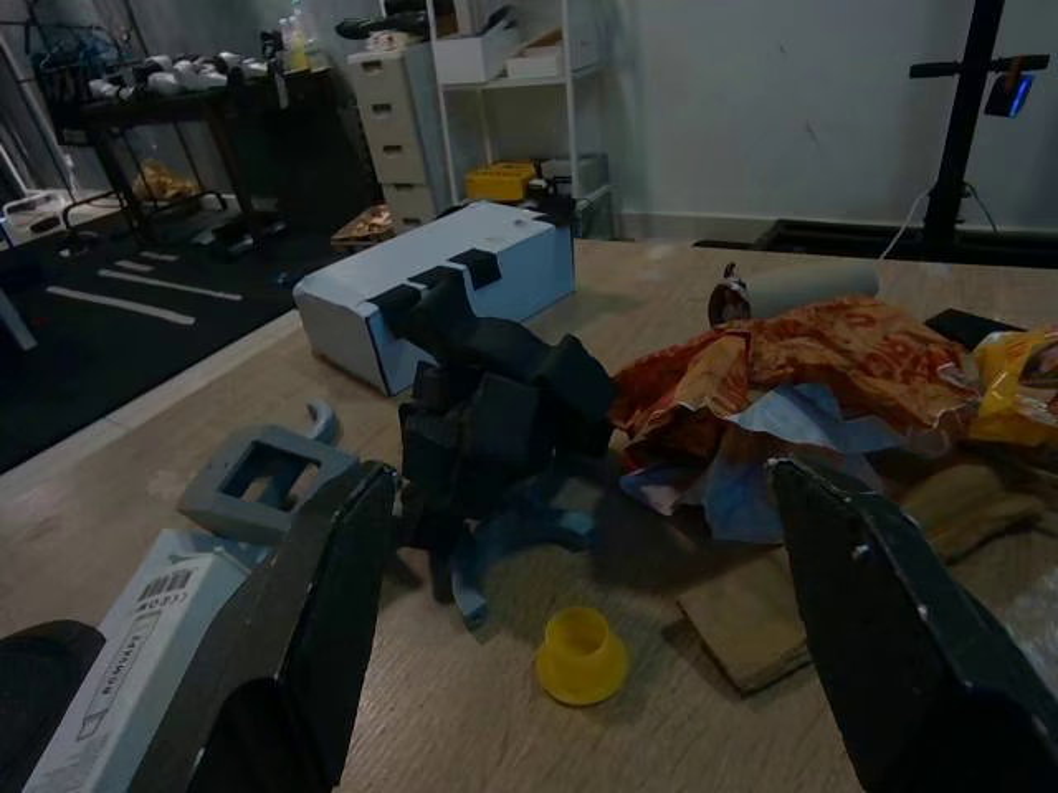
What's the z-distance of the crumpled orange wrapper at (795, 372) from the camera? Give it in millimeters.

251mm.

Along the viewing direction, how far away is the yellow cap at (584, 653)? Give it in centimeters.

23.2cm.

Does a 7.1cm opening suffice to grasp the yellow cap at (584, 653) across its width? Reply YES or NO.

YES.

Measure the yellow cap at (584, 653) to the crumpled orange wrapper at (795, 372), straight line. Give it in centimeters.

12.7cm.

